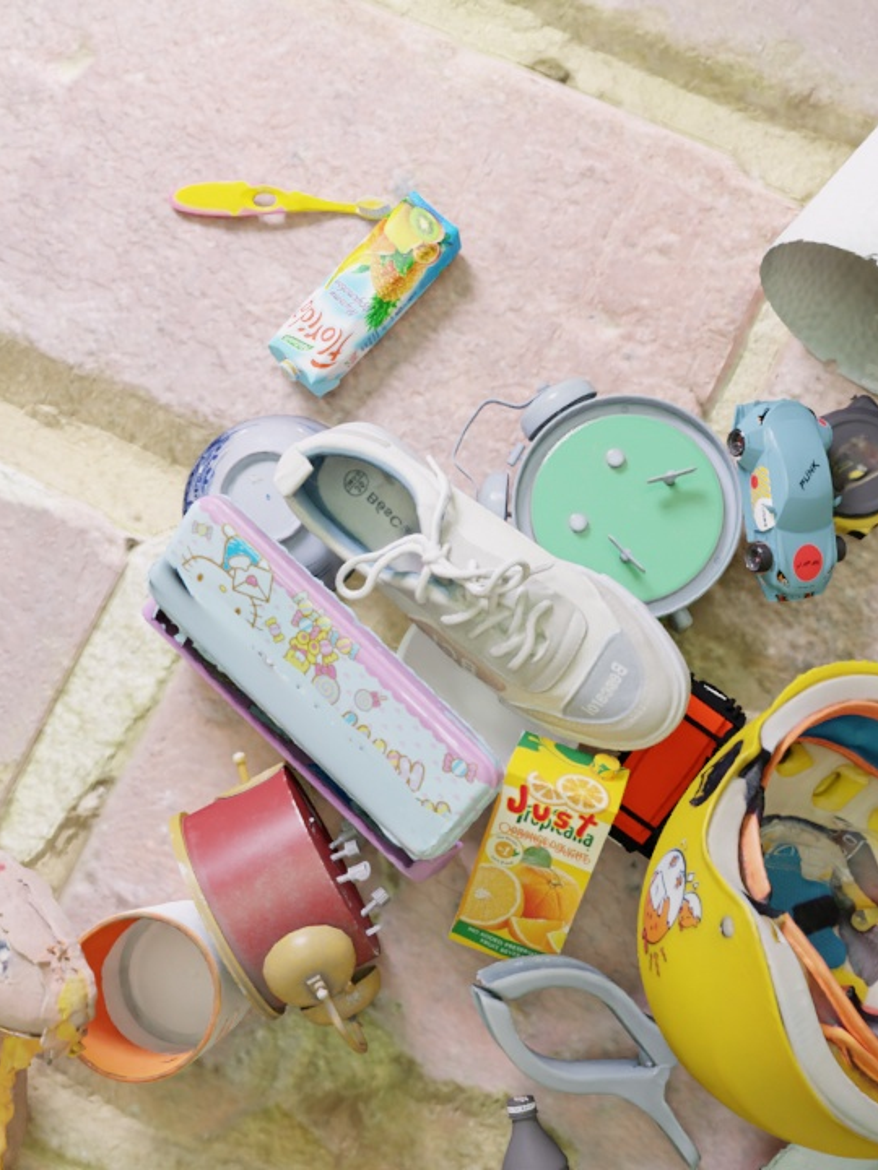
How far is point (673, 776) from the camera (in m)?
0.780
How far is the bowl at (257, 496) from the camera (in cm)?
83.8
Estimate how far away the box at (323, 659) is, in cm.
77.3
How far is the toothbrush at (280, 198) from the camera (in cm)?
87.7
